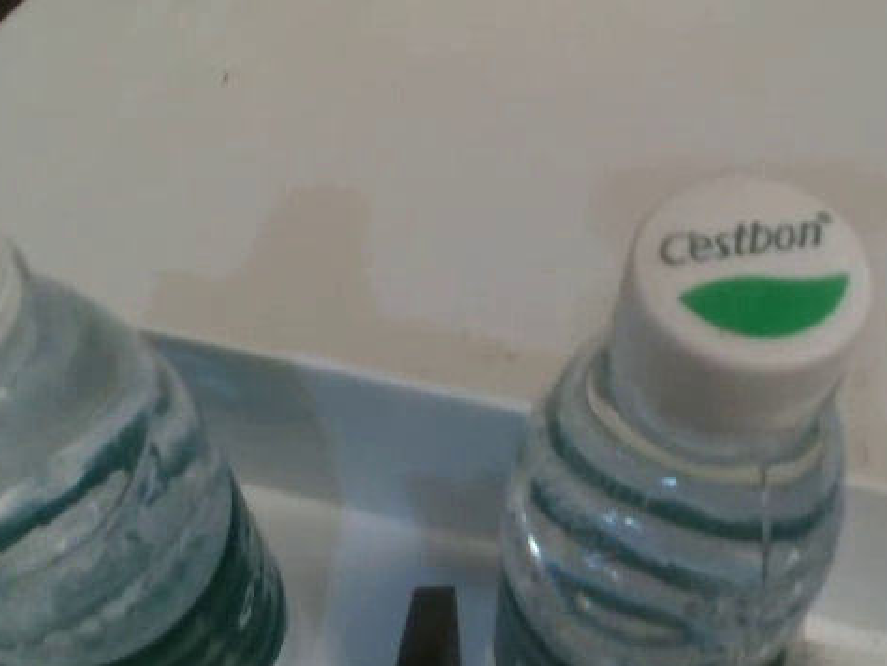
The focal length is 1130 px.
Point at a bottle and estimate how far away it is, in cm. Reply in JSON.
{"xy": [672, 528], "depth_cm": 17.9}
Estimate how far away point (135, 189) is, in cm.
40.2
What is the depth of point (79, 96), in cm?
42.4
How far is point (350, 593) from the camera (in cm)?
32.4
